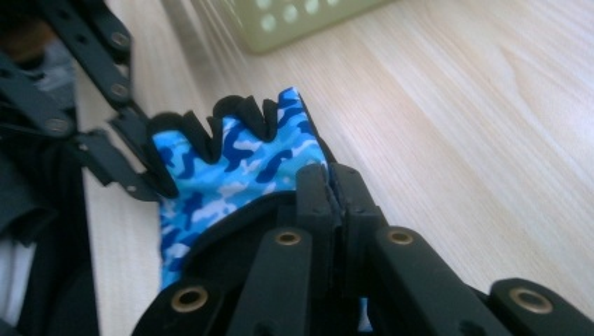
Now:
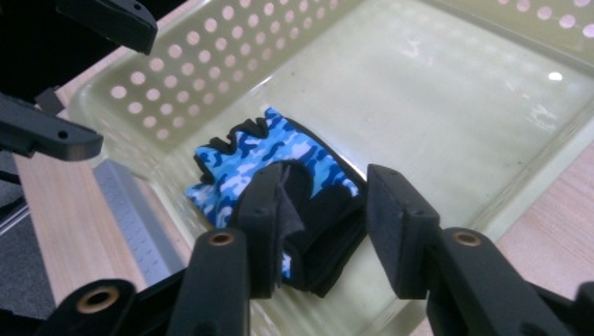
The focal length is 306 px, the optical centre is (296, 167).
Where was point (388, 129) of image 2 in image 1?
out of view
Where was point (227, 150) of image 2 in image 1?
moved
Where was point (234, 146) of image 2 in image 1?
moved
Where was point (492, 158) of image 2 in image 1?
out of view
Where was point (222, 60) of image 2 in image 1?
out of view
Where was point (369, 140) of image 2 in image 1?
out of view
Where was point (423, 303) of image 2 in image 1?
on the gripper
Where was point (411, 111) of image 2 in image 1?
out of view
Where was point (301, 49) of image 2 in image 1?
out of view
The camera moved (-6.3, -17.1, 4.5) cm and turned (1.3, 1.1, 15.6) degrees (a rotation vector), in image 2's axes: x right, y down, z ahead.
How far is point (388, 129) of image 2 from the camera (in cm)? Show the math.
In image 1: out of view, so can't triangulate
Estimated depth ≈ 22.0 cm
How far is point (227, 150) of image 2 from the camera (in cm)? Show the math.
In image 1: it moved, so can't triangulate
Estimated depth ≈ 20.8 cm
